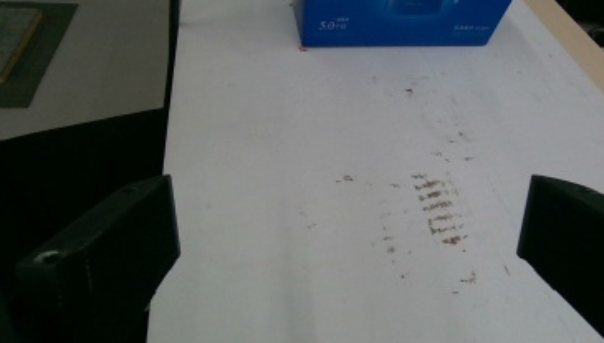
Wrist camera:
camera range gap the spot at pixel [497, 153] over the spot at pixel [533, 284] (mm): 75
distance the box located at [404, 5] to the spot at pixel [533, 284] (mm): 308
the spot at pixel [434, 304] camera distance (mm): 268
shallower of the spot at pixel [78, 108] and the box located at [404, 5]: box located at [404, 5]
